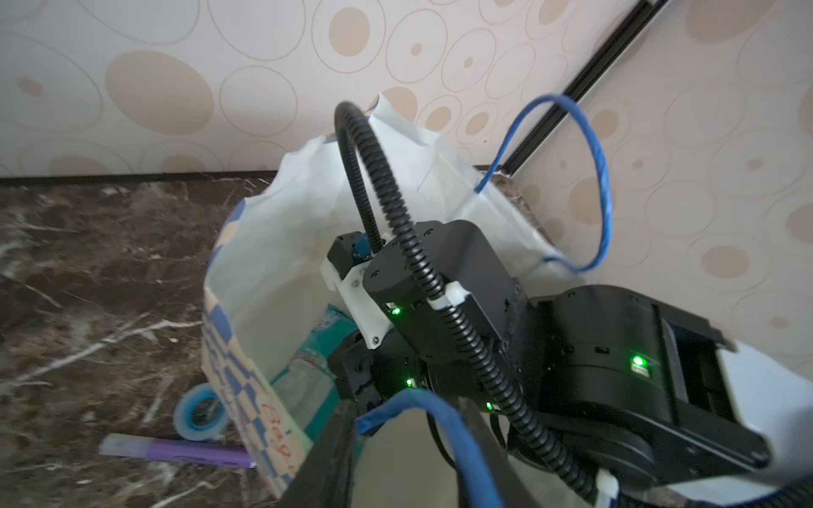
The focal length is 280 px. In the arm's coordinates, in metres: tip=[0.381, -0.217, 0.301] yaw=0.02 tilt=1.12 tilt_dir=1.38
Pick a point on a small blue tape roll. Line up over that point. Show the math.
Small blue tape roll: at (196, 432)
Spot straight below the gripper: (302, 450)
Gap right in the image: about -0.106 m
Gap up in the image: about 0.012 m
Image right, in the arm's axes = (cos(yaw), sin(yaw)) = (cos(0.02), sin(0.02)) = (1.000, 0.020)
Image up, in the arm's axes = (-sin(yaw), cos(yaw)) = (-0.020, 1.000)
Move = gap right * image right + gap up * image up = -0.106 * (1.000, 0.020) + 0.012 * (-0.020, 1.000) = (-0.106, 0.010) m
New position = tip + move = (0.381, -0.217) + (-0.106, 0.010) = (0.275, -0.207) m
Length of the move = sqrt((-0.106)^2 + 0.010^2) = 0.106 m
Lined up before moving (within 0.02 m)? 0.106 >= 0.02, so no
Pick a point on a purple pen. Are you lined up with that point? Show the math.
Purple pen: at (120, 445)
Spot straight below the gripper: (302, 450)
Gap right in the image: about -0.163 m
Gap up in the image: about 0.001 m
Image right, in the arm's axes = (cos(yaw), sin(yaw)) = (cos(0.02), sin(0.02)) = (1.000, 0.020)
Image up, in the arm's axes = (-sin(yaw), cos(yaw)) = (-0.020, 1.000)
Move = gap right * image right + gap up * image up = -0.163 * (1.000, 0.020) + 0.001 * (-0.020, 1.000) = (-0.163, -0.002) m
New position = tip + move = (0.381, -0.217) + (-0.163, -0.002) = (0.218, -0.219) m
Length of the move = sqrt((-0.163)^2 + (-0.002)^2) = 0.163 m
Lined up (within 0.02 m)? 0.163 >= 0.02, so no
